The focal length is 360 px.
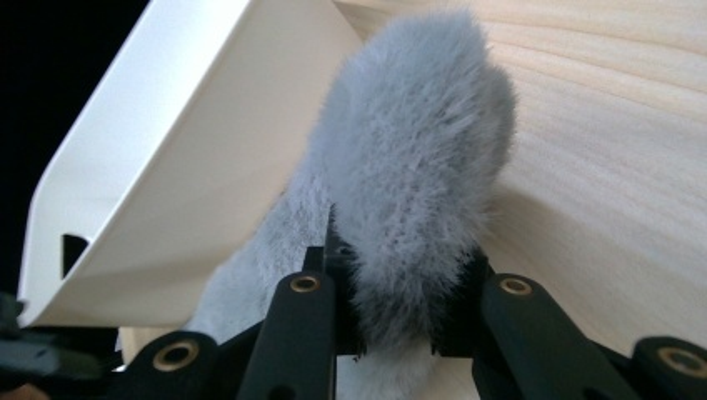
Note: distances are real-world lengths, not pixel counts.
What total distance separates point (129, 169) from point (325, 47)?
25.7 centimetres

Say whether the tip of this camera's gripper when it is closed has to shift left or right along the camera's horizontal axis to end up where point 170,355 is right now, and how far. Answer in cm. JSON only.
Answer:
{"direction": "left", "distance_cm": 3.8}

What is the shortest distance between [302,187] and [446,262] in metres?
0.057

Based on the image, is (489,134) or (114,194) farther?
(114,194)

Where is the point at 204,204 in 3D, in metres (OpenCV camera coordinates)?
(-0.090, 0.003, 0.218)

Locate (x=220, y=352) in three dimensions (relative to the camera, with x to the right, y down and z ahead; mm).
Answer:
(-22, 25, 60)

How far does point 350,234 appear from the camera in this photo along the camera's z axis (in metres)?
0.081

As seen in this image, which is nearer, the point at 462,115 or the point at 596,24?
the point at 462,115

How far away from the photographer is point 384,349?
0.080 metres

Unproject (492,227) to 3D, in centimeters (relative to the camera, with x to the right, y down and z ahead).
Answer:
(6.3, 1.2, 16.4)

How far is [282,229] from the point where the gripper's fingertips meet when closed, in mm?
35

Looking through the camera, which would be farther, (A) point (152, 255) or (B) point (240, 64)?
(A) point (152, 255)

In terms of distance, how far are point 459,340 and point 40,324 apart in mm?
233

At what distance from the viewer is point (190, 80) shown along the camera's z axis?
355 millimetres

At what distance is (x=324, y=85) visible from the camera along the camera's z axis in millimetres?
230

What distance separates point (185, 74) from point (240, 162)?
0.189m

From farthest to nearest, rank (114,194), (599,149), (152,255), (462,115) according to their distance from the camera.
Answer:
(114,194) > (152,255) > (599,149) > (462,115)

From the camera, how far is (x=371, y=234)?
0.078m

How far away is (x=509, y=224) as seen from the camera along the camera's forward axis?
6.28 inches

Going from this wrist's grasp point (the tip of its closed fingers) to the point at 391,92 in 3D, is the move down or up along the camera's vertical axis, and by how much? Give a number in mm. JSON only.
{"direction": "up", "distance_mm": 30}

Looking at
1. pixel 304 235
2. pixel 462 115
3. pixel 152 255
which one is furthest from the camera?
pixel 152 255

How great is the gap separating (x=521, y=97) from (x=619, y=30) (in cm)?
4.7

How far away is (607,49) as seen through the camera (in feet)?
0.526

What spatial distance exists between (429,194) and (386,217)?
0.034 ft

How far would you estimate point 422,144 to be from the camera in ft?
0.247

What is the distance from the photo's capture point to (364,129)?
0.263 ft

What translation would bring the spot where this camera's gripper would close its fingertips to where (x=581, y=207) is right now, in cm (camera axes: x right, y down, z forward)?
(8.3, -0.4, 3.3)
